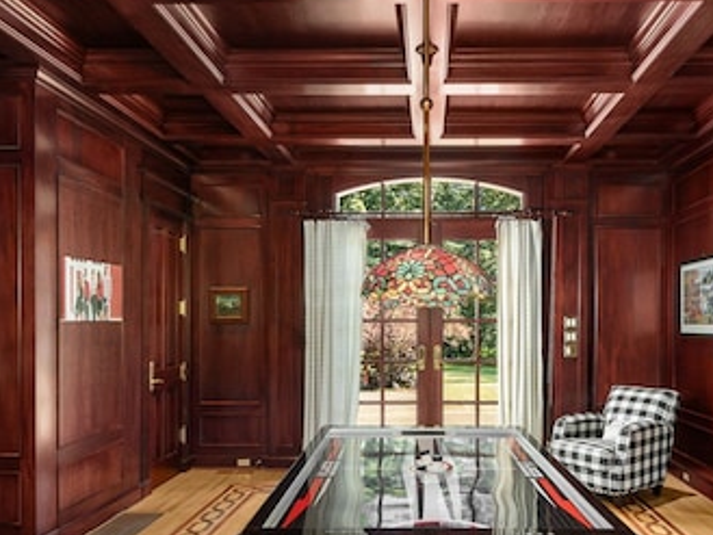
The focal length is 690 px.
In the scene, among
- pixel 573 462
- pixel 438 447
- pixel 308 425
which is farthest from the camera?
pixel 308 425

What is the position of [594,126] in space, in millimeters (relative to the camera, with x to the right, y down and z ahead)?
(1775, -1037, 5088)

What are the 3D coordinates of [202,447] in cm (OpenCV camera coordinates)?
(-144, 172, 665)

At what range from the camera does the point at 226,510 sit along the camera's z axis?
16.9 feet

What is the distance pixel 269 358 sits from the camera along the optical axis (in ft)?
21.7

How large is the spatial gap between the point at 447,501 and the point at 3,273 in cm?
308

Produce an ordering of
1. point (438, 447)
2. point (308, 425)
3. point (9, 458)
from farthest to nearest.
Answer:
point (308, 425)
point (9, 458)
point (438, 447)

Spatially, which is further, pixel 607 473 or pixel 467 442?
pixel 607 473

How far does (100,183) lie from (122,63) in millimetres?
909

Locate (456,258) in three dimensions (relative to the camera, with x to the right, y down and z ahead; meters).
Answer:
(0.41, -0.03, 2.81)

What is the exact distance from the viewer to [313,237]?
6546mm

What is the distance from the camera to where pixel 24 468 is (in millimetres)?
4157

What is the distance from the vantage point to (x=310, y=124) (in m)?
5.66

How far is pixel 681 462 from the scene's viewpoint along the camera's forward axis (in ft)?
18.7

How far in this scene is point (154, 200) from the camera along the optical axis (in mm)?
6019

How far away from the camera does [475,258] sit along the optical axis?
21.8 ft

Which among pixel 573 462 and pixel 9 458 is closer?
pixel 9 458

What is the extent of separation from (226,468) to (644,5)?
516cm

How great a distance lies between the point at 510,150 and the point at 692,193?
63.8 inches

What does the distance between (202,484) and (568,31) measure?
4.54m

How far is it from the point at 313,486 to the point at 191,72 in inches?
102

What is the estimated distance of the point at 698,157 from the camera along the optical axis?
18.5 ft

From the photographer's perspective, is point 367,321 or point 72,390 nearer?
point 72,390
